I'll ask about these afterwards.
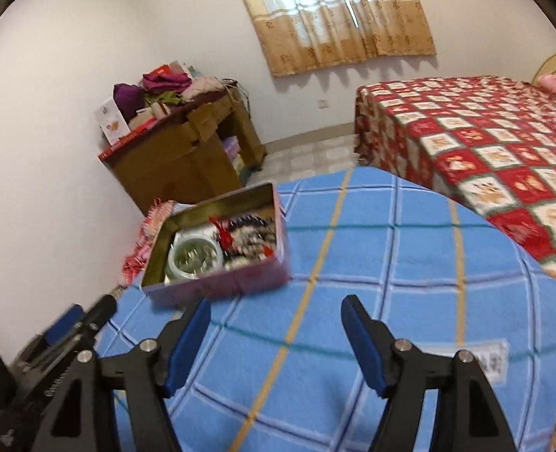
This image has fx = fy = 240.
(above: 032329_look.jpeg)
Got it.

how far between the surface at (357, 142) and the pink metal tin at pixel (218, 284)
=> 134.3 centimetres
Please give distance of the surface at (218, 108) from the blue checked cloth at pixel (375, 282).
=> 156.1 centimetres
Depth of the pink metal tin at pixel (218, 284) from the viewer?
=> 25.7 centimetres
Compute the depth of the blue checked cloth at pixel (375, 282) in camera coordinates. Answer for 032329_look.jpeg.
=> 21.7 centimetres
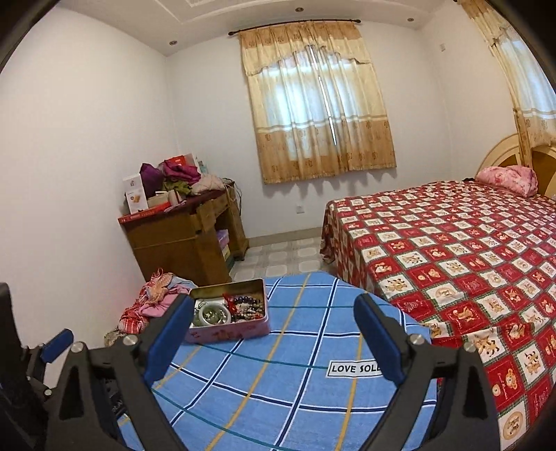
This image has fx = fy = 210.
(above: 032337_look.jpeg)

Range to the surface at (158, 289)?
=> 116.8 centimetres
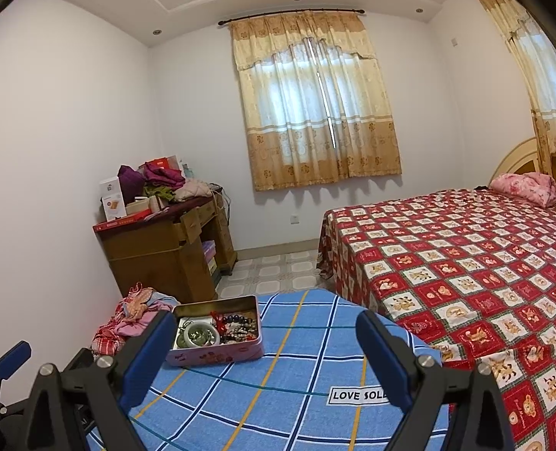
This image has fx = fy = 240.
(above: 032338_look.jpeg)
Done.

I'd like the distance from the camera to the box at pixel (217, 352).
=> 36.8 centimetres
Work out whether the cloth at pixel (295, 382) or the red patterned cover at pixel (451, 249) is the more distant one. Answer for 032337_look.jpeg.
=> The red patterned cover
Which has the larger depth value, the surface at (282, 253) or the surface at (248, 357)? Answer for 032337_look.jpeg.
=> The surface at (282, 253)
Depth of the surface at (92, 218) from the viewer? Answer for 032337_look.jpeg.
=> 97.5 centimetres
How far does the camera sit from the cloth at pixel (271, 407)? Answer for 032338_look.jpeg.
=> 26.9 centimetres
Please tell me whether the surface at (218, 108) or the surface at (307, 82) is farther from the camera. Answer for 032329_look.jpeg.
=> The surface at (307, 82)
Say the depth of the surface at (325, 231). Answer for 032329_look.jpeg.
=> 29.5 centimetres
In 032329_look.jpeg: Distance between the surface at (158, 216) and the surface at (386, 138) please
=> 110.8 centimetres
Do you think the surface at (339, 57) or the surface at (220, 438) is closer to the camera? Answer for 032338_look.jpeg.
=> The surface at (220, 438)
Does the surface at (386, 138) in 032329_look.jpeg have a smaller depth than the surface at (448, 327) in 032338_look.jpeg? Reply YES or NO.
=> NO
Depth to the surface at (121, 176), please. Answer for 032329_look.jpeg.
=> 116.2 centimetres
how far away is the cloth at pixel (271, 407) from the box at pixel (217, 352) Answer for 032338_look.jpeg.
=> 14.7 centimetres
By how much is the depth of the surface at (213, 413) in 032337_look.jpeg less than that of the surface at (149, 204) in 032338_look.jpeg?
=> 108.0 centimetres
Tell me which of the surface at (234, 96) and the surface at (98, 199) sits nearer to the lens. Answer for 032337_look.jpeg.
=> The surface at (98, 199)
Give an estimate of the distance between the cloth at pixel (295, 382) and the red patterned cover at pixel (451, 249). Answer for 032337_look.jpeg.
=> 59.9 centimetres
